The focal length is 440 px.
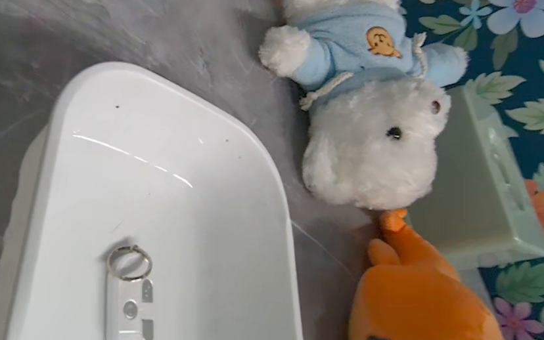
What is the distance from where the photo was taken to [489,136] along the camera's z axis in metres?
0.59

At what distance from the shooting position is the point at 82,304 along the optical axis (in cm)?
21.4

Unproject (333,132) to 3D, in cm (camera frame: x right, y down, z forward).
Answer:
(5.0, -3.3, 42.6)

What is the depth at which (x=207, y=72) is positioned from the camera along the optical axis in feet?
1.23

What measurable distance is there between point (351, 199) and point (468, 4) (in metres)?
0.46

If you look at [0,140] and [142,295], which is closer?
[0,140]

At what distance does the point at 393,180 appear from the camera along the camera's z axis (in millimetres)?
437

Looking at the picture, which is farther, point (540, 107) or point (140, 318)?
point (540, 107)

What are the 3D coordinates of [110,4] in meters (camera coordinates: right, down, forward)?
(-0.120, -0.116, 0.302)

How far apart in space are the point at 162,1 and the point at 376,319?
0.29 m

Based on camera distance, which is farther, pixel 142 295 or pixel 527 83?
pixel 527 83

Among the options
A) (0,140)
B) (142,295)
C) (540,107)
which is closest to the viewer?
(0,140)

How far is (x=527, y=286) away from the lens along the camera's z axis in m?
0.76

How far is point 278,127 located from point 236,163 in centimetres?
16.7

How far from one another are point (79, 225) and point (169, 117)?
0.07 metres

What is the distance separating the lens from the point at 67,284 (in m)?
0.21

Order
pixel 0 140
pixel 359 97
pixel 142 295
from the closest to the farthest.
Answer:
pixel 0 140 < pixel 142 295 < pixel 359 97

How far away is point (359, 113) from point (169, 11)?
0.624ft

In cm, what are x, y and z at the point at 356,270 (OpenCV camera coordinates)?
(7.4, 8.9, 48.1)

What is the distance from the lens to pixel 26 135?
223 millimetres

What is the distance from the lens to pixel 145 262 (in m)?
0.25

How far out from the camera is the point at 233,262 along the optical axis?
0.918 feet

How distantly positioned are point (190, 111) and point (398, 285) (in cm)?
22.5
